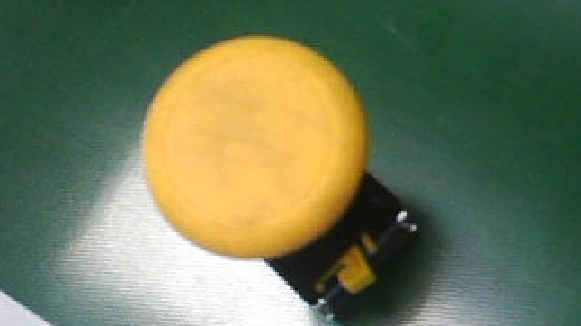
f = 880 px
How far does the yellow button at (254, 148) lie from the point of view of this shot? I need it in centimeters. It's roughly 14.0 cm from the lens.
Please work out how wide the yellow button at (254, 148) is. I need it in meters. About 0.037 m, judging by the image.
